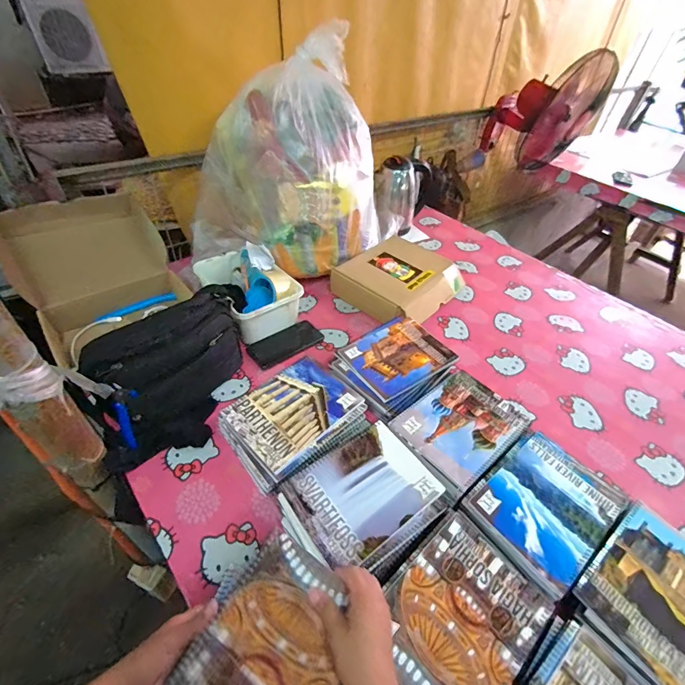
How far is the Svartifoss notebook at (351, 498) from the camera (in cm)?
52.9
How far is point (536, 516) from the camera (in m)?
0.54
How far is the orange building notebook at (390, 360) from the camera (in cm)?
72.7
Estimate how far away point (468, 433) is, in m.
0.62
